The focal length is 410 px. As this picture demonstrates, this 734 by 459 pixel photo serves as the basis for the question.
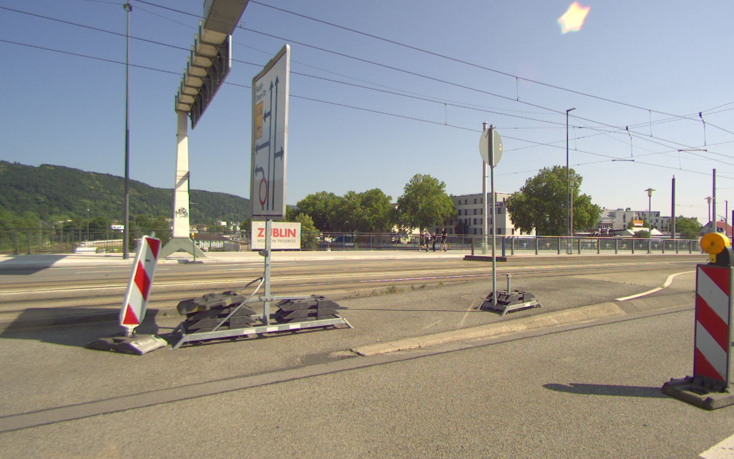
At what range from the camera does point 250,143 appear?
600 cm

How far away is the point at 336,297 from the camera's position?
7.68 metres

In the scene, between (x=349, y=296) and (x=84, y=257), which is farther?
(x=84, y=257)

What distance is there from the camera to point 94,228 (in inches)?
884

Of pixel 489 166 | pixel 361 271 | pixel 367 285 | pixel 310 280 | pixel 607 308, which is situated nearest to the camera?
pixel 489 166

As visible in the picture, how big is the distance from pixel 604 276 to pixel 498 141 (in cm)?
698

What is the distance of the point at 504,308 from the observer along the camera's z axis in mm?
6873

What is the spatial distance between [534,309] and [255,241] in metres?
22.4

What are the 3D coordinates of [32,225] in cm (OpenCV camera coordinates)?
(-1732, -19, 2086)

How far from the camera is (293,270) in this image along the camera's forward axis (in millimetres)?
11795

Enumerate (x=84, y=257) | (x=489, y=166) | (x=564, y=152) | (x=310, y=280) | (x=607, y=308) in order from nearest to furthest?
(x=489, y=166), (x=607, y=308), (x=310, y=280), (x=84, y=257), (x=564, y=152)

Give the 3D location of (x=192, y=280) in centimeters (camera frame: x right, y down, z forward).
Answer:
(-391, 109, 906)

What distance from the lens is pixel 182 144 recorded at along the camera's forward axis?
20400 mm

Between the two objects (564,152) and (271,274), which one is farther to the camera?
(564,152)

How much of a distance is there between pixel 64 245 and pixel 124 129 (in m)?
7.58

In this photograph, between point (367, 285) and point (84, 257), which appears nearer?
point (367, 285)

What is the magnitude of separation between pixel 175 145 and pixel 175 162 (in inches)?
32.5

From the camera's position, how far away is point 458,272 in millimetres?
12054

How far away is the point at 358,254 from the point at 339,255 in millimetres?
1238

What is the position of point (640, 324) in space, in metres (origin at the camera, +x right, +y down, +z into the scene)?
(4.36, 1.46, 6.49)

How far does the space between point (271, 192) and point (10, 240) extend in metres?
22.9

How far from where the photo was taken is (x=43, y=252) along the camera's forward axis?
66.9 ft

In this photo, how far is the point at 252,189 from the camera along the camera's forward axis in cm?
599
